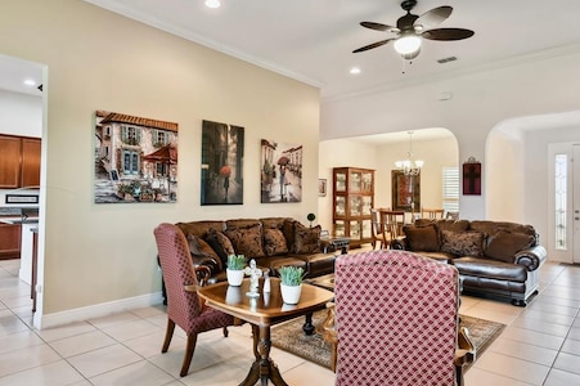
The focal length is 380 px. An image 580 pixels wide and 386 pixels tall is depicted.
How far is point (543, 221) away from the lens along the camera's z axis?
8.42 metres

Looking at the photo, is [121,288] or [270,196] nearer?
[121,288]

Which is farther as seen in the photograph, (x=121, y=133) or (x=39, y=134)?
(x=39, y=134)

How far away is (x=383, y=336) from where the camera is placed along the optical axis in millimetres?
1883

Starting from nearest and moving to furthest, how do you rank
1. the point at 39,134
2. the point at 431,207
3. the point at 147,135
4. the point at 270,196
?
the point at 147,135 < the point at 270,196 < the point at 39,134 < the point at 431,207

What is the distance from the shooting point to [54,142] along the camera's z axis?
12.0ft

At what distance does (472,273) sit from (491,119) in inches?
97.7

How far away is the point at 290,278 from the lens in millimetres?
2495

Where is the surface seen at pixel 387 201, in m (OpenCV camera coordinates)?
(2.88, 0.26, 11.70)

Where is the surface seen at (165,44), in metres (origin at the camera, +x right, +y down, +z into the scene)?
(-1.59, -1.87, 4.68)

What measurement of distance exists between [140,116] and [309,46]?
2.57 m

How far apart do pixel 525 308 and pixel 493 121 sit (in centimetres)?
282

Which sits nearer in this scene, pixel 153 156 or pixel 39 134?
pixel 153 156

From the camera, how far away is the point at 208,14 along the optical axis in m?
4.42

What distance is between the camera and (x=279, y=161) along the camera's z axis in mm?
6246

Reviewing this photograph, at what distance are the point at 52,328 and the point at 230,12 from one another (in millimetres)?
3932

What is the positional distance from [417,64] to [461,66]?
0.67m

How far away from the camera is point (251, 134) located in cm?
579

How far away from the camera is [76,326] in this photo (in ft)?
12.1

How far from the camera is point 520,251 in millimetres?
5399

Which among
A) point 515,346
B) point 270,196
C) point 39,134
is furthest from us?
point 39,134

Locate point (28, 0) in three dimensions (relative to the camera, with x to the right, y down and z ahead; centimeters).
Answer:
(-257, -189, 353)

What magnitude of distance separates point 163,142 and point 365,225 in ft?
24.1
